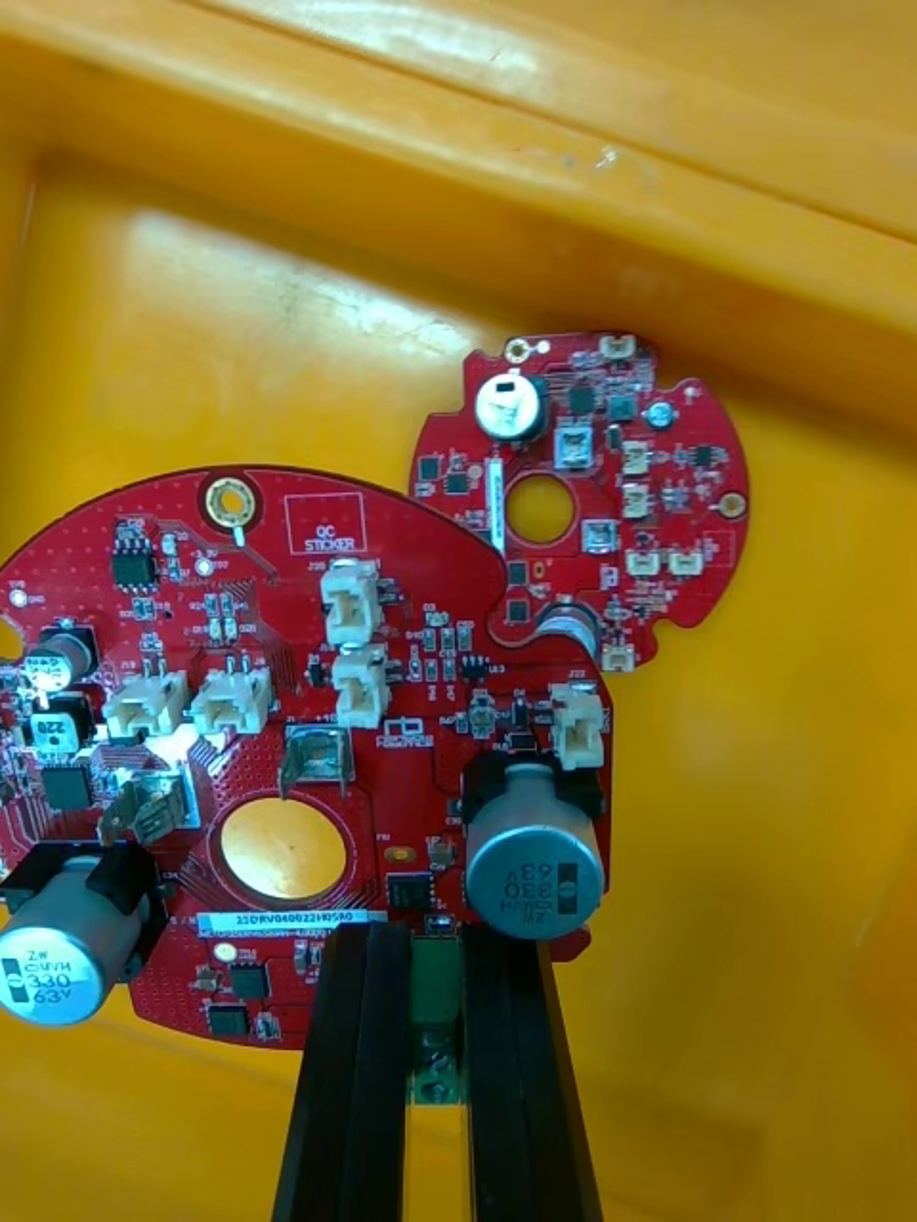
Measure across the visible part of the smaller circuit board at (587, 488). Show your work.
Physical span: about 8.5 cm
Edge pixels: (506, 347), (665, 622)
Apparent span = sqrt((665 - 506)^2 + (622 - 347)^2) = 318 px
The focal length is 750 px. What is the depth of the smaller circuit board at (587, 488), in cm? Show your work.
Depth = focal length * physical span / apparent span = 750 * 8.5 / 318 = 20.0 cm
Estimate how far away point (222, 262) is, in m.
0.21
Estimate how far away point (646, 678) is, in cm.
22.0
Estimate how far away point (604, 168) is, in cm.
13.7
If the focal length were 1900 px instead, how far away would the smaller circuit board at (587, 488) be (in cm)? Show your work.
Depth = focal length * physical span / apparent span = 1900 * 8.5 / 318 = 50.8 cm
